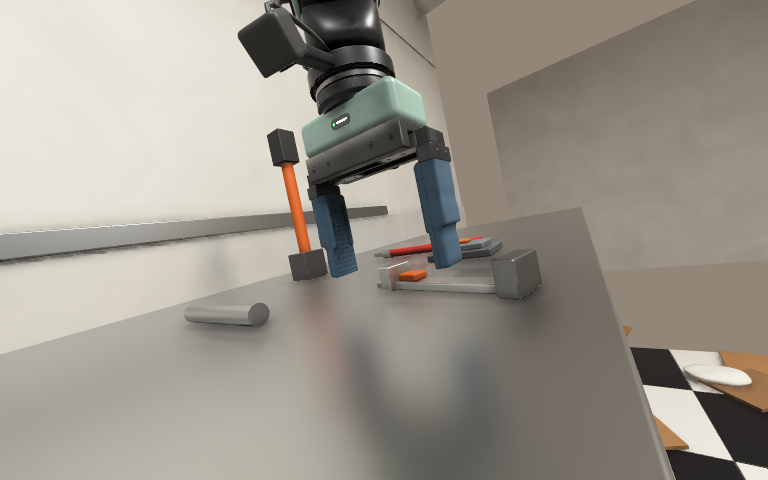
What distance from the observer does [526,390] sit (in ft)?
0.29

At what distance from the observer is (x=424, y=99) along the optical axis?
5.993ft

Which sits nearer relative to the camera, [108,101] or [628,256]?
[108,101]

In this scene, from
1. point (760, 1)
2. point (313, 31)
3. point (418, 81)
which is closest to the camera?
point (313, 31)

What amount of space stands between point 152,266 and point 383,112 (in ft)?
2.00

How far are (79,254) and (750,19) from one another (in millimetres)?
4631

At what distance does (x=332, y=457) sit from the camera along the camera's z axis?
76mm

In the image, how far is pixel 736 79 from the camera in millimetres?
2500

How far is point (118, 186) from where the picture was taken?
1.767ft

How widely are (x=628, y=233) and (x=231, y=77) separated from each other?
391.6 cm

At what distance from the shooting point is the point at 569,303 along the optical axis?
0.488 ft

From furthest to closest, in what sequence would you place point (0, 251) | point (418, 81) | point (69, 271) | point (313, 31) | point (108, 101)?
point (418, 81)
point (108, 101)
point (69, 271)
point (0, 251)
point (313, 31)

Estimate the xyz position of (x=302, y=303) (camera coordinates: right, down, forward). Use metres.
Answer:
(-0.087, 0.068, 0.296)

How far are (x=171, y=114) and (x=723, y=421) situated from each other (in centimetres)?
208.7

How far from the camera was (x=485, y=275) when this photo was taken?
252mm

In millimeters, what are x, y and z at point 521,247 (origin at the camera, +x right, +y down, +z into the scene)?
(184, 10, 369)

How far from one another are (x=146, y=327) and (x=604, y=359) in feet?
1.50

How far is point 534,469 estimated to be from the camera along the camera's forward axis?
0.06 m

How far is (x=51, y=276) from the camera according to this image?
44.9cm

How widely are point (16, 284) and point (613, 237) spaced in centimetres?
418.9

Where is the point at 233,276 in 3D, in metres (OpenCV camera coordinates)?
(-0.369, 0.090, 0.677)

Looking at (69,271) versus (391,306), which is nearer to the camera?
(391,306)
